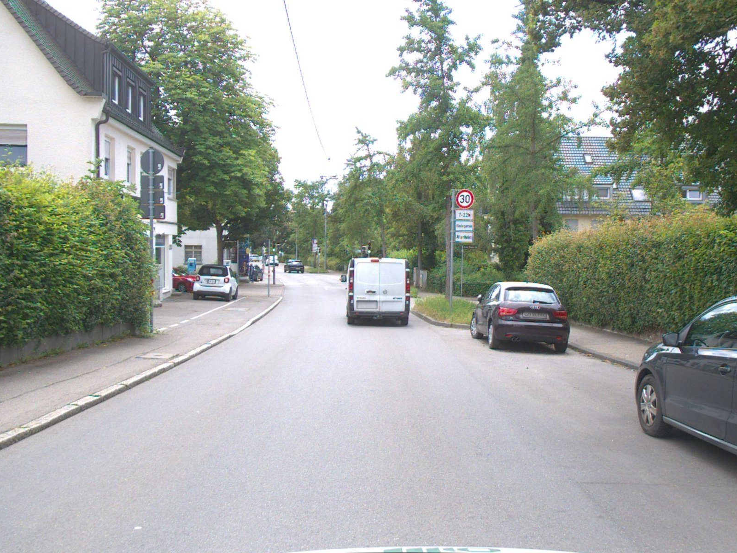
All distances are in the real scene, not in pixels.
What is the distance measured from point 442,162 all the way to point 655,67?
2065cm

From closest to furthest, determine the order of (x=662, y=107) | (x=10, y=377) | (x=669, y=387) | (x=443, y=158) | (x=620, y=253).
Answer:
1. (x=669, y=387)
2. (x=662, y=107)
3. (x=10, y=377)
4. (x=620, y=253)
5. (x=443, y=158)

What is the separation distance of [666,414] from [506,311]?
28.2ft

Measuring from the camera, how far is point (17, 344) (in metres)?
11.4

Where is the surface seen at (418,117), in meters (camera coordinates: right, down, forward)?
(1.97, -5.88, 28.83)

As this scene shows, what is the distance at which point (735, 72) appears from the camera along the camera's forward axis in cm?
957

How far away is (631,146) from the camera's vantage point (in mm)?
9572

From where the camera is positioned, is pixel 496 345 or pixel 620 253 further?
pixel 620 253

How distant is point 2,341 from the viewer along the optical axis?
11.0m

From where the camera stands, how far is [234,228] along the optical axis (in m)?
55.0

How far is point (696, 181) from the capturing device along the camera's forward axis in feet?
29.2

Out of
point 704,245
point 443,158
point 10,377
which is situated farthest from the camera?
point 443,158

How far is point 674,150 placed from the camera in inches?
428

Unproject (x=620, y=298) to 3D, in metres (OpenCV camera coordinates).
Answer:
(6.23, 0.53, 18.16)

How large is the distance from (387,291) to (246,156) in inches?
912

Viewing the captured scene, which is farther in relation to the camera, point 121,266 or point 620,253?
point 620,253

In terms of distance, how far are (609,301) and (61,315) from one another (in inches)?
509

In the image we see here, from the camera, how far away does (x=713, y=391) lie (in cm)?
604

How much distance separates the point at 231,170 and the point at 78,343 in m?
24.7

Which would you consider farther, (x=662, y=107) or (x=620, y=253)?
(x=620, y=253)

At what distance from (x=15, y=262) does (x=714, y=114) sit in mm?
9660

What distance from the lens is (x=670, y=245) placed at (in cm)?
1517

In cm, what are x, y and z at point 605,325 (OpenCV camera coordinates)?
(655, 128, 2025)
